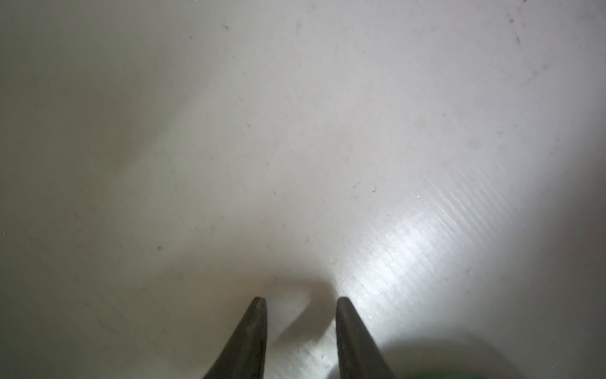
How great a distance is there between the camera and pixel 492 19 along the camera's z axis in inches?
4.15

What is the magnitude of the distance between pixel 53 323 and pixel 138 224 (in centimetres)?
5.1

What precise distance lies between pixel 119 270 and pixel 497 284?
0.585ft

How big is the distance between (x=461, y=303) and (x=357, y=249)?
0.059 metres

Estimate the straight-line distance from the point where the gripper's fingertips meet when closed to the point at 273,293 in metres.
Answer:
0.014

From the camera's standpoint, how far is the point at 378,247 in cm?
10.1

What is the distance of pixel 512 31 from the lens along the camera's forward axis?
0.349 feet

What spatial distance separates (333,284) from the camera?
0.099m

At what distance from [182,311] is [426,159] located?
0.131 m

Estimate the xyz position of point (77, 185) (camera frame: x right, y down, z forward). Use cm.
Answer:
(-9.5, -0.1, 8.9)

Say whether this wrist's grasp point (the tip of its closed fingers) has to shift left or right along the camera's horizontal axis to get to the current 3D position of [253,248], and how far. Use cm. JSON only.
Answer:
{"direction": "left", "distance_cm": 2.2}

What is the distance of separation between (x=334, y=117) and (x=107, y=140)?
99 mm

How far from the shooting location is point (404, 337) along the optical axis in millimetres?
102

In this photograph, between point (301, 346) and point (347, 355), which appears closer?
point (347, 355)

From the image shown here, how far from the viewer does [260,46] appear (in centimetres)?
9.5

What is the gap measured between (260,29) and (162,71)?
46 mm

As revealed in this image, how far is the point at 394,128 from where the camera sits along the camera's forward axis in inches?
3.97

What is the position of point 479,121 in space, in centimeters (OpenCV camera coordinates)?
(8.8, -3.2, 10.5)

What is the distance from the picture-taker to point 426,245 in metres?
0.103

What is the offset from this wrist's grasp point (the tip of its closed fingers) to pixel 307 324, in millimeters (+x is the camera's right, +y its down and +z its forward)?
(3, 8, 4)

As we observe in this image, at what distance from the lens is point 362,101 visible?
0.100m

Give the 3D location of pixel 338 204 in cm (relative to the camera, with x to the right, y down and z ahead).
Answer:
(1.7, 0.7, 9.9)

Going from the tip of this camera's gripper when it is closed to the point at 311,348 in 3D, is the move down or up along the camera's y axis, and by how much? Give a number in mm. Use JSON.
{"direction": "down", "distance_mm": 19}
